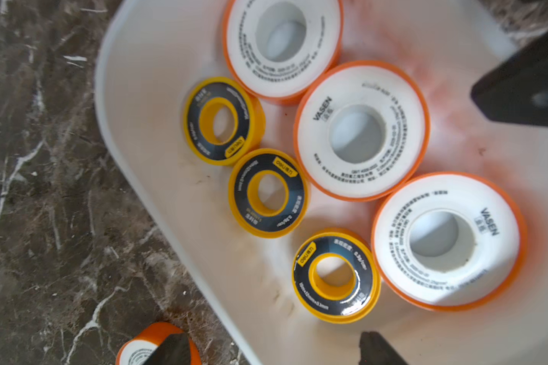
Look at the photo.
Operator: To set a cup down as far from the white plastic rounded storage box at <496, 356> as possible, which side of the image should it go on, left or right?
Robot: Left
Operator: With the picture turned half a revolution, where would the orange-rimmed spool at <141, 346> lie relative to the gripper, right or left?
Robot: Right
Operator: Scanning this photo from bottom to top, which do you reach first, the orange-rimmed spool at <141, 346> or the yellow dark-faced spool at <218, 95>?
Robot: The orange-rimmed spool
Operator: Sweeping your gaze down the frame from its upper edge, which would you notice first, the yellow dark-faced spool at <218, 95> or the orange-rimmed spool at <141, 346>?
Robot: The yellow dark-faced spool
